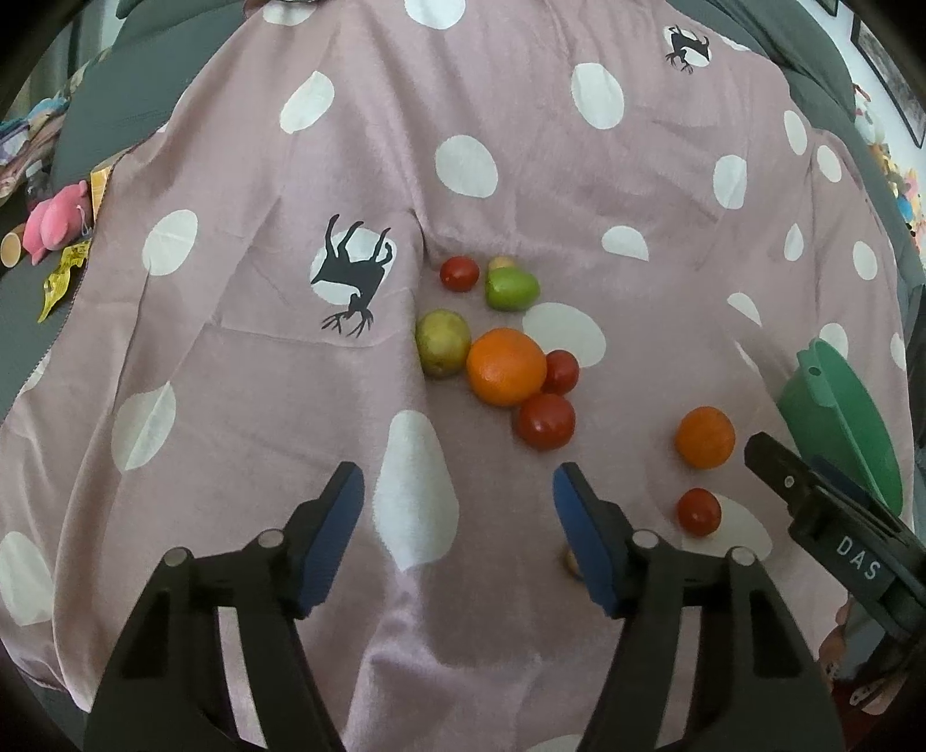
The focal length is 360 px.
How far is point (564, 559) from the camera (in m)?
0.148
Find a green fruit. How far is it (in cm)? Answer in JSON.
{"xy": [441, 332], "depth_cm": 19.5}
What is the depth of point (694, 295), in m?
0.289
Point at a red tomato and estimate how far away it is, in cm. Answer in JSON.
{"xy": [544, 419], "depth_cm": 17.5}
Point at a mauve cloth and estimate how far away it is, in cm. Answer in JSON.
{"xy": [455, 633], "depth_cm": 10.5}
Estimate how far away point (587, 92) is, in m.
0.246
